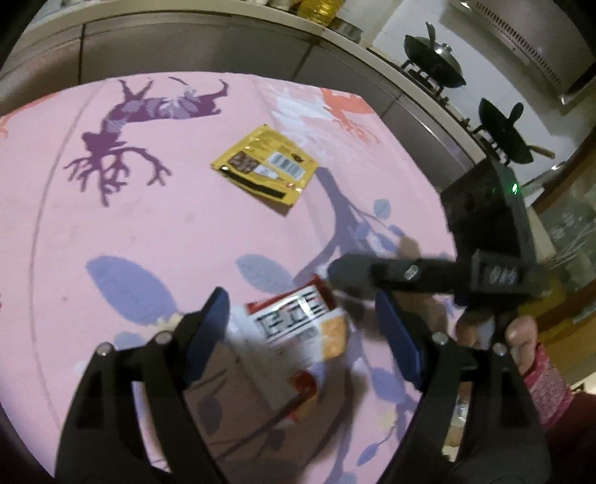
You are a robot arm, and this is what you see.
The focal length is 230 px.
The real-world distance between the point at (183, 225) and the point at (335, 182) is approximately 17 cm.
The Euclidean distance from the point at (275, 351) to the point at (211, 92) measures 31 cm.
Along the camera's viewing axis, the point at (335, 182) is 25 cm out.
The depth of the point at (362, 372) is 16 cm.
